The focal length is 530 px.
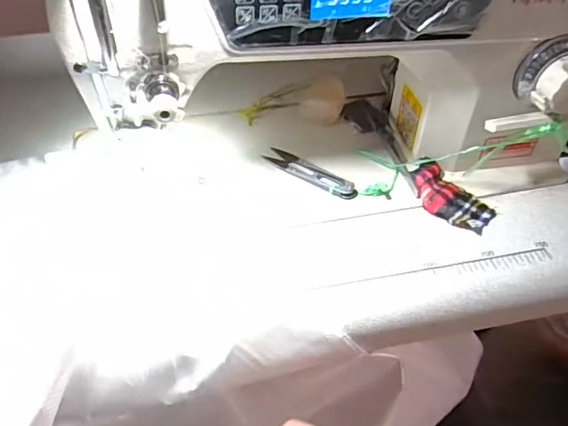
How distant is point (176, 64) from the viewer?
37.2 centimetres

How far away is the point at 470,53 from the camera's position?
0.41 m

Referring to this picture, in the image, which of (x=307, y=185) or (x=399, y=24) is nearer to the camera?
(x=399, y=24)

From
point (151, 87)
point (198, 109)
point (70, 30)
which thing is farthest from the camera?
point (198, 109)

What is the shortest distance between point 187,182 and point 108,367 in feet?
0.59

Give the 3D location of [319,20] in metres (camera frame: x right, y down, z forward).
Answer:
(0.024, -0.132, 0.361)

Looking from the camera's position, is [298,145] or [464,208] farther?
[298,145]

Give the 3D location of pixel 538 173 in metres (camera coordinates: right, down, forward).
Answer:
(0.236, -0.036, 0.491)

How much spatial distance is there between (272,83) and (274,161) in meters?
0.12

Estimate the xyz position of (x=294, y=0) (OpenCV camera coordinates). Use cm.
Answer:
(0.7, -14.0, 34.8)

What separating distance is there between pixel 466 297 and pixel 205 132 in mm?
287

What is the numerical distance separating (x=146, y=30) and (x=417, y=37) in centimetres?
18.9

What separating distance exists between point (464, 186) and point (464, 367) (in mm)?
223

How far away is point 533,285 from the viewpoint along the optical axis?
41.1 centimetres

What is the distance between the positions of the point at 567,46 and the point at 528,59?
0.092 ft

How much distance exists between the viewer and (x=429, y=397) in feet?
1.79

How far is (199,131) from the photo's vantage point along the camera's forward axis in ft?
1.72

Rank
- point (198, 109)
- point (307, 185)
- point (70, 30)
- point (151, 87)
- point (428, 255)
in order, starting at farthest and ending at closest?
point (198, 109), point (307, 185), point (428, 255), point (151, 87), point (70, 30)

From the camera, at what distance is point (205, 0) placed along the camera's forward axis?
1.131 ft

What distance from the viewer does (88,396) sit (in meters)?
0.35

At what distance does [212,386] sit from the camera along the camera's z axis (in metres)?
0.37

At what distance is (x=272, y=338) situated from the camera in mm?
371

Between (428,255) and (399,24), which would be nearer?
(399,24)
